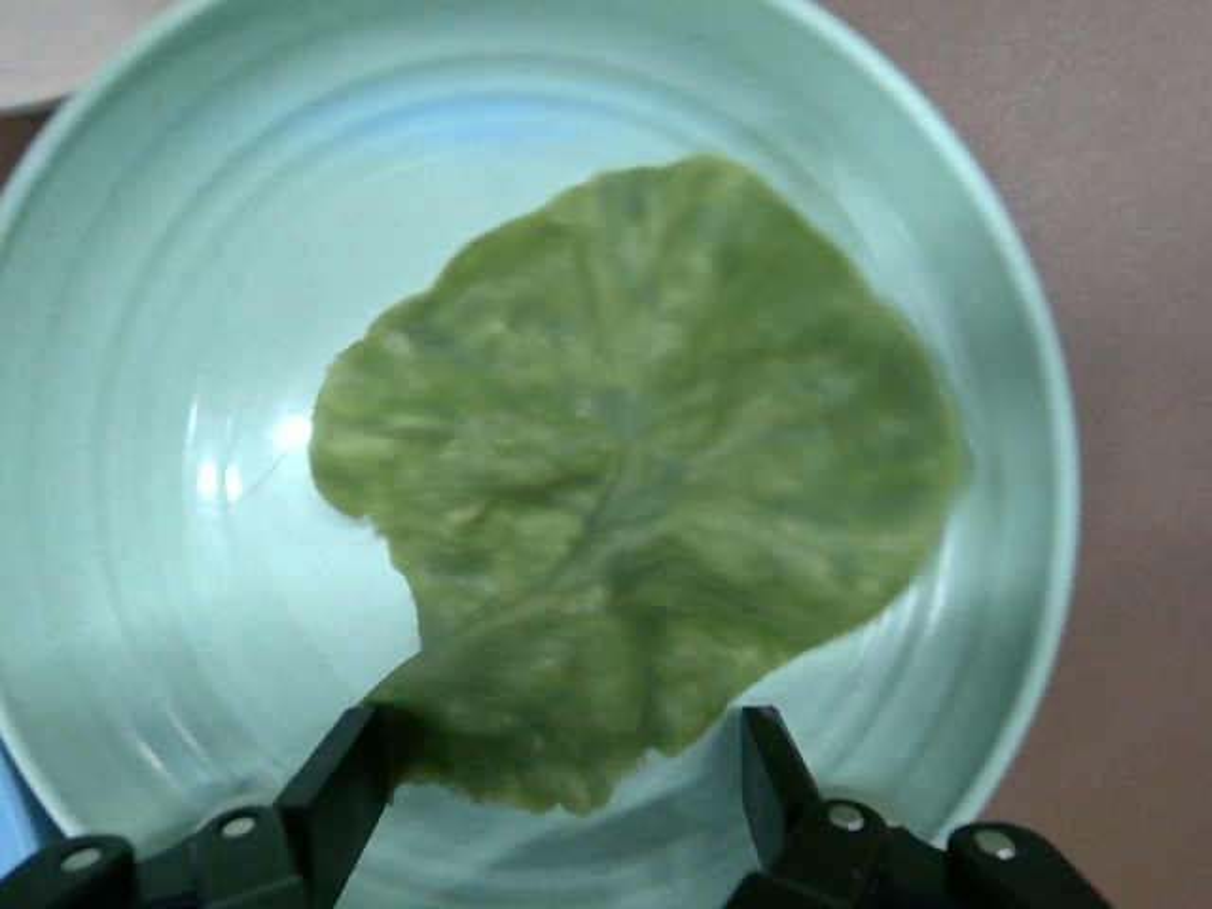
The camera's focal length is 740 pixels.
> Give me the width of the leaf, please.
112 mm
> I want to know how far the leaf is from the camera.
146 mm from the camera.
